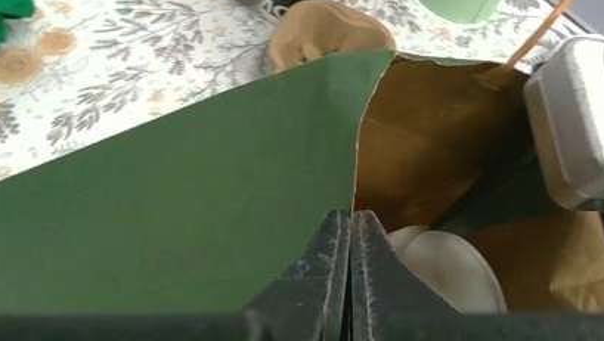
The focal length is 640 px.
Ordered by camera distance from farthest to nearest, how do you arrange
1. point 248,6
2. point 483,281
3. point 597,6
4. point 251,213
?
point 597,6 > point 248,6 > point 483,281 > point 251,213

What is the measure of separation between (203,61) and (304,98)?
0.436 meters

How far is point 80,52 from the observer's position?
22.27 inches

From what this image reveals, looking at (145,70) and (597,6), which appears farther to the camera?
(597,6)

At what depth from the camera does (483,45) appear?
66.5 cm

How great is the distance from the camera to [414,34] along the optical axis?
0.654 meters

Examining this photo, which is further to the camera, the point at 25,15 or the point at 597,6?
the point at 597,6

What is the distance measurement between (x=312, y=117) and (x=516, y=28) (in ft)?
1.948

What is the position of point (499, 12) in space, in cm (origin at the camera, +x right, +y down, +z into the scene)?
(22.6, -18.0, 69.7)

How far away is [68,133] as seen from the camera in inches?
20.70

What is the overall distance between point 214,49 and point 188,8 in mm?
55

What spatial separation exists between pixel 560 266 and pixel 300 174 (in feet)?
0.561

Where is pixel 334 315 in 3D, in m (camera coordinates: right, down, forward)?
(0.005, 0.020, 0.088)

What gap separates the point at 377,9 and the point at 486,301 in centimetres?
43.3

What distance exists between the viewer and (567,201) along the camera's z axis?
0.161 meters

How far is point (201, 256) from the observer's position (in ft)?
0.624

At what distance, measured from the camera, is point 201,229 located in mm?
192

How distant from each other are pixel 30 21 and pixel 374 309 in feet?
1.854

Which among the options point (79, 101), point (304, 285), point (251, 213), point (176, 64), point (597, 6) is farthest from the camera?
point (597, 6)

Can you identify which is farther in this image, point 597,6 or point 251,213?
point 597,6

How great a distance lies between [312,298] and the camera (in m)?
0.091

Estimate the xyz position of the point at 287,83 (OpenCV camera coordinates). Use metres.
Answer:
(-0.004, -0.024, 0.173)

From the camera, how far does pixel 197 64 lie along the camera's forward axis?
58.3 centimetres
